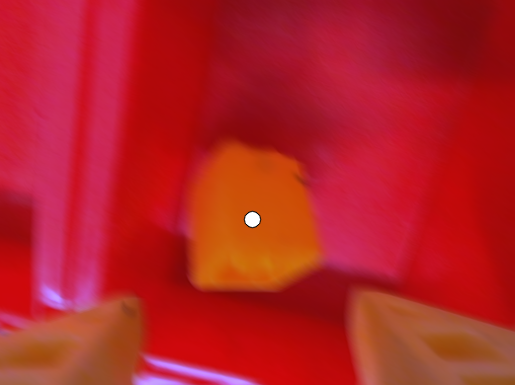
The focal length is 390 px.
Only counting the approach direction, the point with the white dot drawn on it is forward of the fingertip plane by 3 centimetres.
